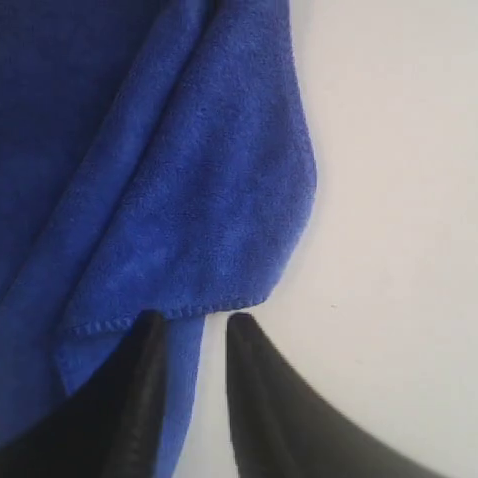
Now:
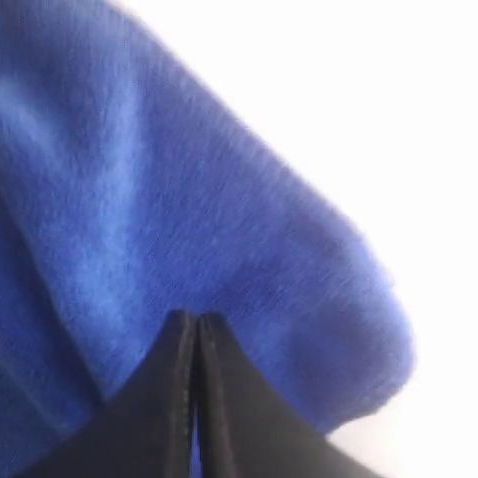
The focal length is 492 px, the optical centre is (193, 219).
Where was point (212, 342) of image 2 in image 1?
on the gripper
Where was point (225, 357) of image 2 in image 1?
on the gripper
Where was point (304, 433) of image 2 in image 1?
on the gripper
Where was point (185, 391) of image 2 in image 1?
on the gripper
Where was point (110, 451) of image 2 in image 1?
on the gripper
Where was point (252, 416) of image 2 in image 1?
on the gripper
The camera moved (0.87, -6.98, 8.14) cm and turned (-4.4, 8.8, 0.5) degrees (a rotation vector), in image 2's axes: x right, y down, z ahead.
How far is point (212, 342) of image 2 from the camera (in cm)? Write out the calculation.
In image 1: it moves with the camera, so can't triangulate
Estimated depth ~ 9.8 cm
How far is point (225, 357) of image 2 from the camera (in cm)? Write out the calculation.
In image 1: it moves with the camera, so can't triangulate
Estimated depth ~ 9.3 cm
